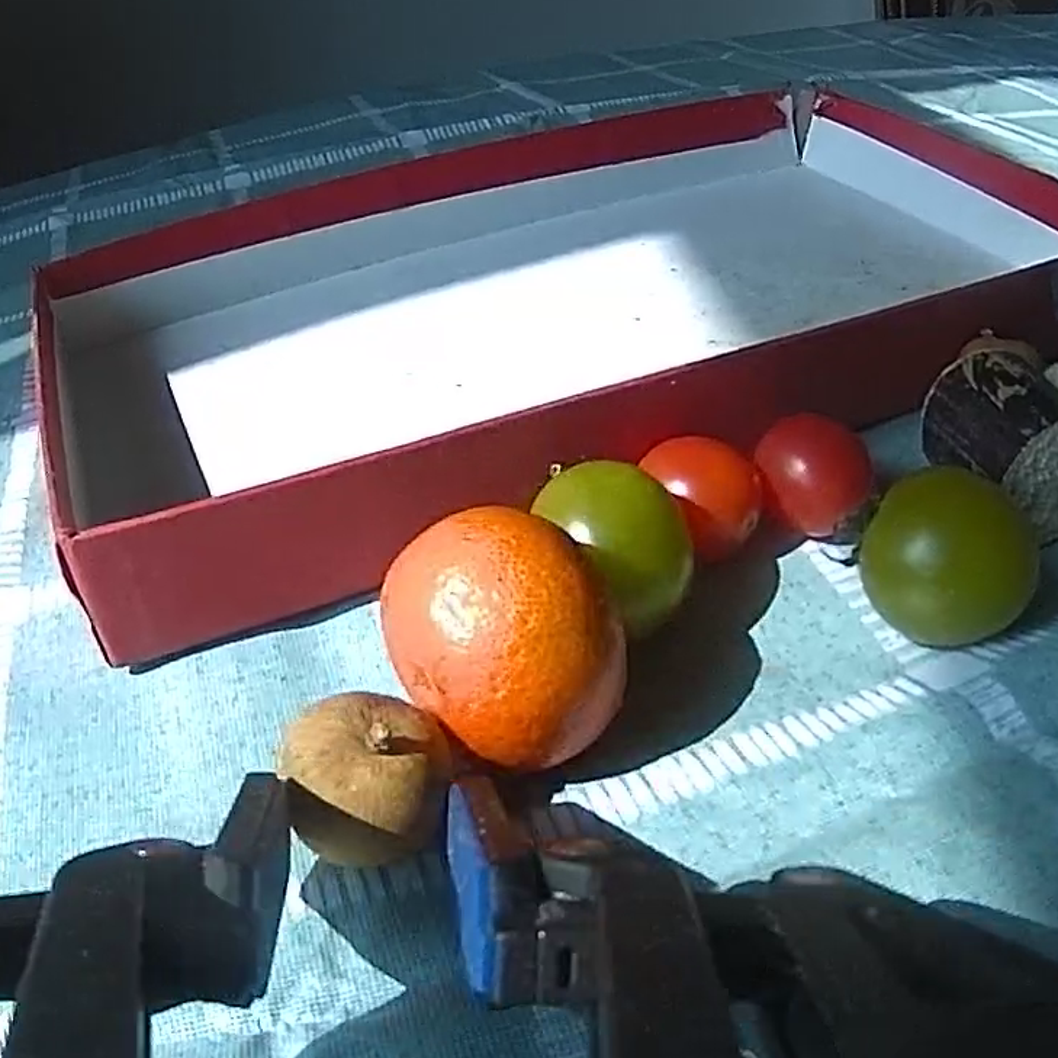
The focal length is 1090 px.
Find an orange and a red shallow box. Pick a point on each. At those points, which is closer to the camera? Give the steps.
Orange: at (504, 636), depth ≈ 16.3 cm
Red shallow box: at (286, 380), depth ≈ 31.9 cm
Compare the depths: 16.3 < 31.9
Closer to the camera: orange
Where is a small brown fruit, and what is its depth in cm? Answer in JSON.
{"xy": [367, 761], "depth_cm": 14.8}
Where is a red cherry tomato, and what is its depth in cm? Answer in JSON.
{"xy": [713, 486], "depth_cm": 21.4}
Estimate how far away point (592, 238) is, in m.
0.37
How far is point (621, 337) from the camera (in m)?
0.31
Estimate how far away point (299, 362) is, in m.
0.33
